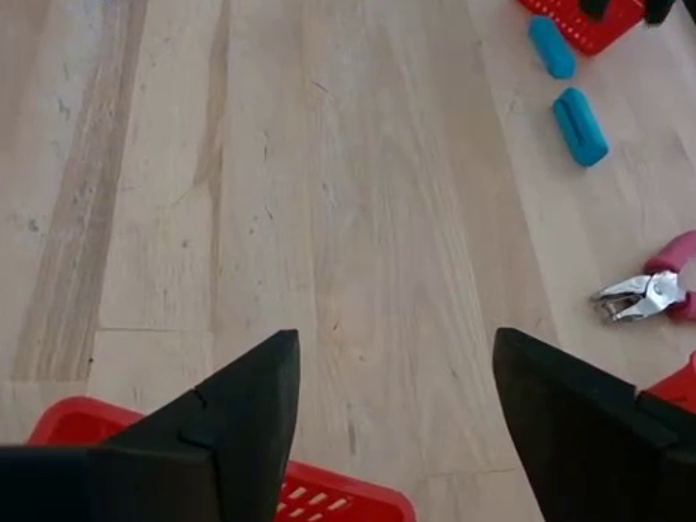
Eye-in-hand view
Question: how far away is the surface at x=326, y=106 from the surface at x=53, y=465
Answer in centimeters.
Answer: The distance is about 27.9 centimeters.

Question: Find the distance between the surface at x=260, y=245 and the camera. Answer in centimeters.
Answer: Its depth is about 23.7 centimeters.

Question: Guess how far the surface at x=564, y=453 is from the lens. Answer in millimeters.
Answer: 78 millimeters or so.

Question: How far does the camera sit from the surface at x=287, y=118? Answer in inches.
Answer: It's 11.0 inches away.

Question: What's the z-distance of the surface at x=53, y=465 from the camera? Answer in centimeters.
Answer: About 3.5 centimeters from the camera.

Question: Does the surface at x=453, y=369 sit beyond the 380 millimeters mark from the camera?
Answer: no

